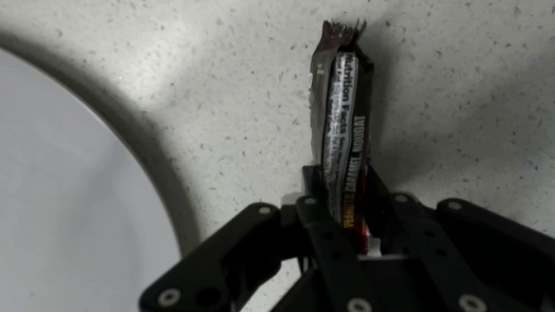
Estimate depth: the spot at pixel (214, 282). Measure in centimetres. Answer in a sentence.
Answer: The z-distance from the camera to the spot at pixel (214, 282) is 8.5 cm.
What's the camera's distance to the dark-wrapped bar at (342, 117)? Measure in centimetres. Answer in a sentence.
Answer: From where the picture was taken, the dark-wrapped bar at (342, 117) is about 13.5 cm away.
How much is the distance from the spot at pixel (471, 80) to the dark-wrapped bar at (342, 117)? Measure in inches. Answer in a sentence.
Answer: As the crow flies, the spot at pixel (471, 80) to the dark-wrapped bar at (342, 117) is 3.0 in.
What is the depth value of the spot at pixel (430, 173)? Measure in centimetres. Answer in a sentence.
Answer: The spot at pixel (430, 173) appears at a camera distance of 17.4 cm.
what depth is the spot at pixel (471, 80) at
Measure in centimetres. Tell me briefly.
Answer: The depth of the spot at pixel (471, 80) is 15.7 cm.
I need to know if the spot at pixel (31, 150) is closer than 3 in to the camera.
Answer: No.
